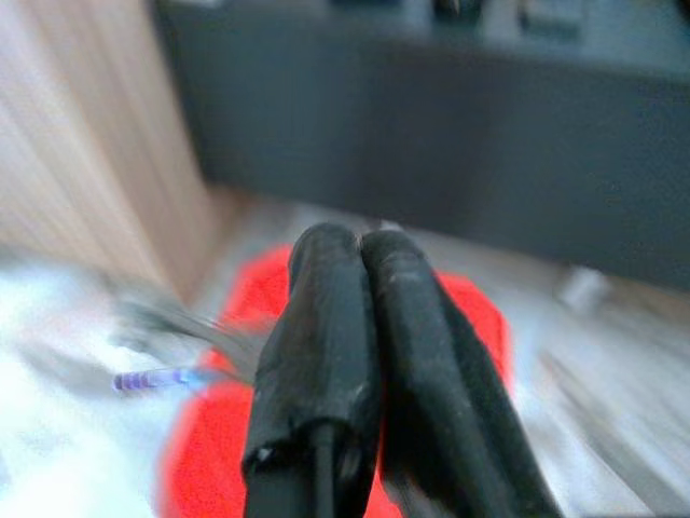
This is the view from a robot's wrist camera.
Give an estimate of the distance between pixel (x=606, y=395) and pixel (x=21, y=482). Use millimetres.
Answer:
1026
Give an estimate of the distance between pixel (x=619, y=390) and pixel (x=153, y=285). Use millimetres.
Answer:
892
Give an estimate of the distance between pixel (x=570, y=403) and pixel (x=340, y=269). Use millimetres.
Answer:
889
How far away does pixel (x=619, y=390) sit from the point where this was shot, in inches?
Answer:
32.0
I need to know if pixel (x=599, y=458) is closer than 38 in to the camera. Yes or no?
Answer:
yes
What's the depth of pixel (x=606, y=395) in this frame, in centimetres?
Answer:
80.6
